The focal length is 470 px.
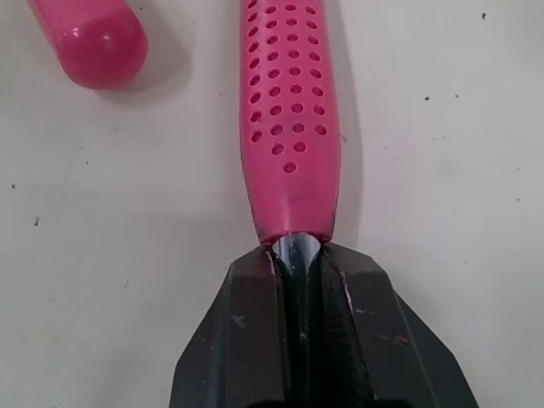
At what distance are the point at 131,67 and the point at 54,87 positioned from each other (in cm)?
2.0

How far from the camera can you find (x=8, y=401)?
0.08 m

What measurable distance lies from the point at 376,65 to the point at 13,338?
0.10 m

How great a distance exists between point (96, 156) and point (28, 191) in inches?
0.64

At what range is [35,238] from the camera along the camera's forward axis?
0.314 feet

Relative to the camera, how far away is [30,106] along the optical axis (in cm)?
10.6

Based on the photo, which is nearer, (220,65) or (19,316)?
(19,316)

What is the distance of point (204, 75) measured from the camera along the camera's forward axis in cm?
11.2

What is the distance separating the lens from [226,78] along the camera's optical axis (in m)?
0.11

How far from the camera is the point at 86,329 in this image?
0.09 m

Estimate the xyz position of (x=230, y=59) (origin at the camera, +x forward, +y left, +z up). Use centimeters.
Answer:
(11.4, 1.0, 3.5)

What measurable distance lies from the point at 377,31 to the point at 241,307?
8.3 cm

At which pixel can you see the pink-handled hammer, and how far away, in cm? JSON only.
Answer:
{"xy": [290, 113], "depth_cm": 9.9}

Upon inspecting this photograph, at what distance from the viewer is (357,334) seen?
0.216 ft

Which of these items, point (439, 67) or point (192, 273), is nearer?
point (192, 273)

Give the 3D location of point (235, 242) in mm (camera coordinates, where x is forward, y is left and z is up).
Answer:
(97, 8, -8)

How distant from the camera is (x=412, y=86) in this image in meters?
0.12
